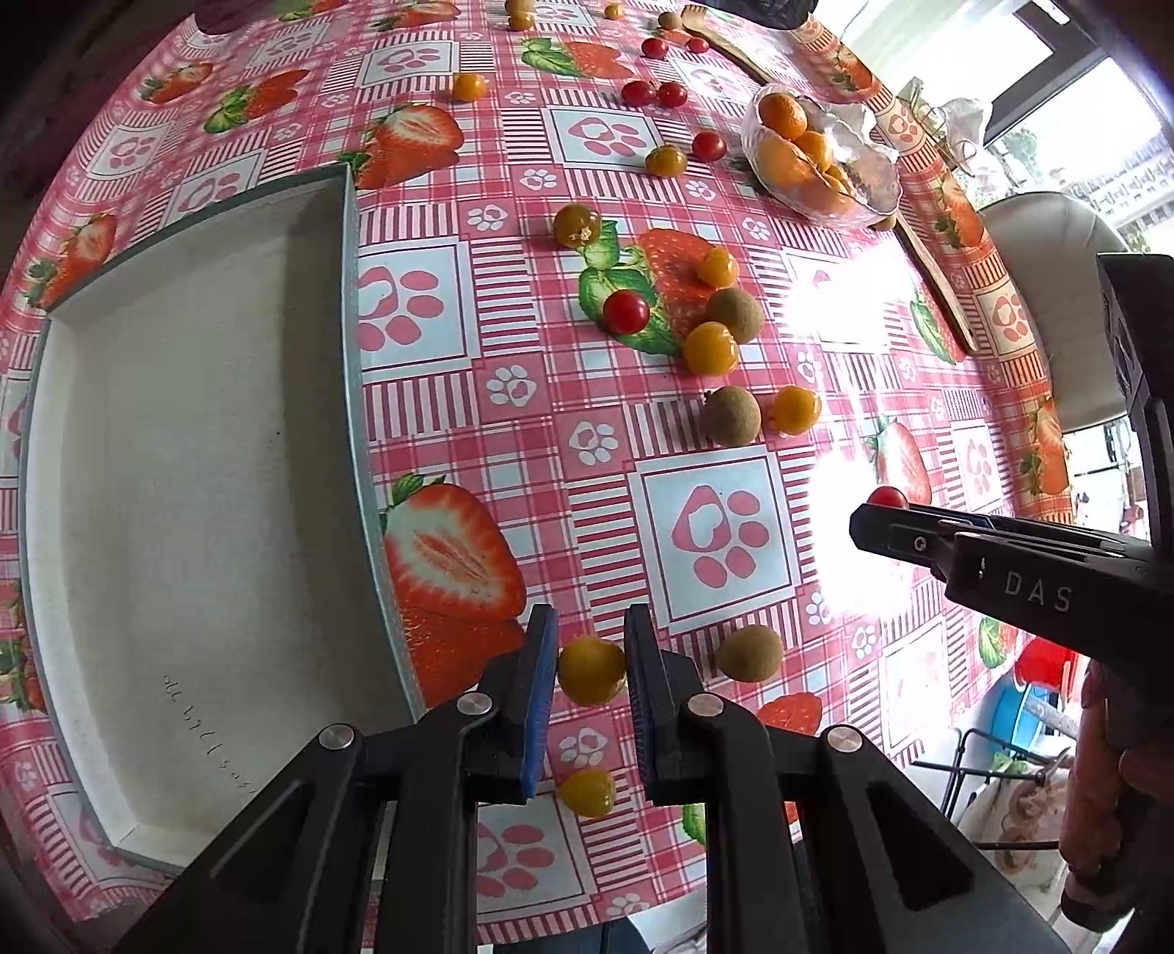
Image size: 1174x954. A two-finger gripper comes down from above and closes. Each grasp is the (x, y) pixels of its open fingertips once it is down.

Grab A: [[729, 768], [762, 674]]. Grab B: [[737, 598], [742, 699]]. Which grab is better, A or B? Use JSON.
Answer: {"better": "B", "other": "finger_hits_object"}

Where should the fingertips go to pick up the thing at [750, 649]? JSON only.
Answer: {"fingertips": [[723, 701], [756, 599]]}

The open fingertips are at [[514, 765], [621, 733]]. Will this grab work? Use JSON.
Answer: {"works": false, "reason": "misses"}

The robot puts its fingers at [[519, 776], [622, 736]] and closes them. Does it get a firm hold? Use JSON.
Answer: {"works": false, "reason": "slips"}

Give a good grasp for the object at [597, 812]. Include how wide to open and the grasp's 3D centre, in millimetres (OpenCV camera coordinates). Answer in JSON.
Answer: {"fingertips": [[536, 805], [634, 764]], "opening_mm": 44, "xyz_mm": [-2, 116, 159]}

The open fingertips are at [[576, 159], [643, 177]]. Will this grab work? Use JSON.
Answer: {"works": false, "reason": "misses"}

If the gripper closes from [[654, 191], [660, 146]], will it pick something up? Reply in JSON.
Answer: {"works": true}

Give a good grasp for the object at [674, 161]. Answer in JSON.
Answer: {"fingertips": [[633, 165], [690, 175]]}

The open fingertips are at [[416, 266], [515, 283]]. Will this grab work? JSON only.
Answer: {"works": false, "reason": "misses"}

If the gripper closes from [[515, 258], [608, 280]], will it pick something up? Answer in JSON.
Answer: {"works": false, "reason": "misses"}

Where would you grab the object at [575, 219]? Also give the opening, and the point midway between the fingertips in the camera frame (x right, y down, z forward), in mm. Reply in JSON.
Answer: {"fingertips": [[528, 225], [616, 249]], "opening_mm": 44, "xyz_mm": [-9, -127, 191]}

